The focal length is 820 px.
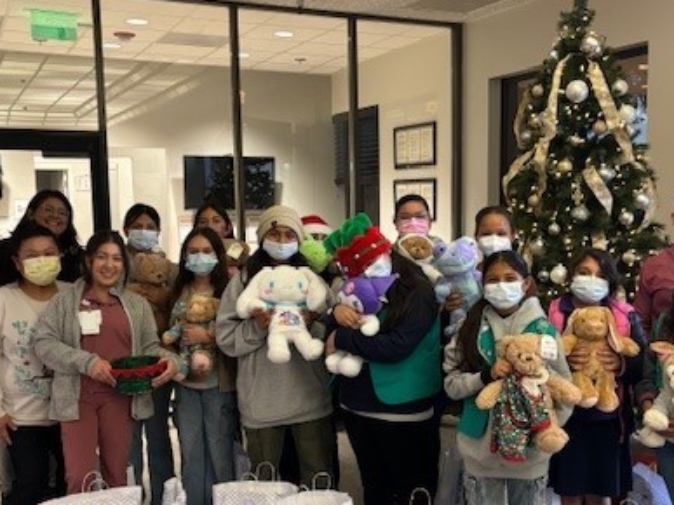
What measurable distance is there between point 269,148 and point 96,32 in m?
1.50

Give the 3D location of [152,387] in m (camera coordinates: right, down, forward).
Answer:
(-0.74, 0.55, 3.37)

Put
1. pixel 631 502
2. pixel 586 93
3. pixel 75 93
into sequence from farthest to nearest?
pixel 75 93 > pixel 586 93 > pixel 631 502

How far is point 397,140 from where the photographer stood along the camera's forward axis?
704 centimetres

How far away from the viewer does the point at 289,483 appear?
345 cm

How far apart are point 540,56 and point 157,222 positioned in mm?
3275

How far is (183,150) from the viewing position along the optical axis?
21.1 feet

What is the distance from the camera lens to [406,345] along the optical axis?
9.93 ft

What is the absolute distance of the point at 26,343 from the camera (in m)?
3.52

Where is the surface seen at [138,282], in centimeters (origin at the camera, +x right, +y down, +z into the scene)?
(-91, 15, 391)

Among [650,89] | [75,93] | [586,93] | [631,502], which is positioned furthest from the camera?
[75,93]

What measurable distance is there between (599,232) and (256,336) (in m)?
1.74

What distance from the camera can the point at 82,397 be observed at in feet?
11.2

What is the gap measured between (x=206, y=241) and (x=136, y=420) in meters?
0.84

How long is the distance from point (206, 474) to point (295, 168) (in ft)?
11.7

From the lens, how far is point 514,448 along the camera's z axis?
262 centimetres

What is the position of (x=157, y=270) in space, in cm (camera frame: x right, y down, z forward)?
(-83, 9, 392)

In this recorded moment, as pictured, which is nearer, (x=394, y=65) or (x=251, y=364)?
(x=251, y=364)

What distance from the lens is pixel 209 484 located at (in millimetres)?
3670

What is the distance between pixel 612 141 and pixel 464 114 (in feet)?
10.2

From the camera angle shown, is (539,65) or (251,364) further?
(539,65)

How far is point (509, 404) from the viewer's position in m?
2.64

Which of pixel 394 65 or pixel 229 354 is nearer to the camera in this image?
pixel 229 354
